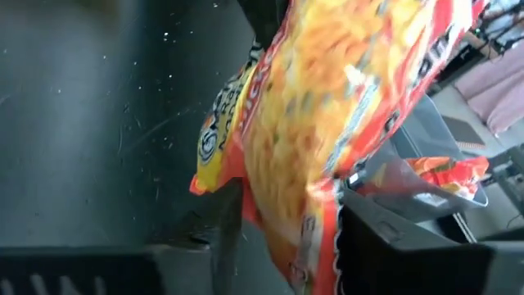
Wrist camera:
Input: I want to touch the orange noodle packet near (317, 101). How should I move, in my own frame in centimetres? Reply in plain English.
Output: 0cm to the right, 4cm up and 3cm back in the hand's frame.
